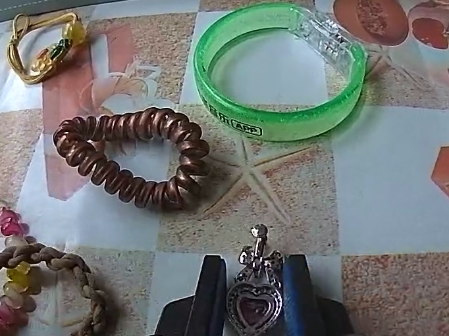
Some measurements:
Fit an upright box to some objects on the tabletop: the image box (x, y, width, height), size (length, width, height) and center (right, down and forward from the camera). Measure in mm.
brown spiral hair tie: [53, 107, 156, 103], [56, 35, 23], [-34, -5, 146] mm

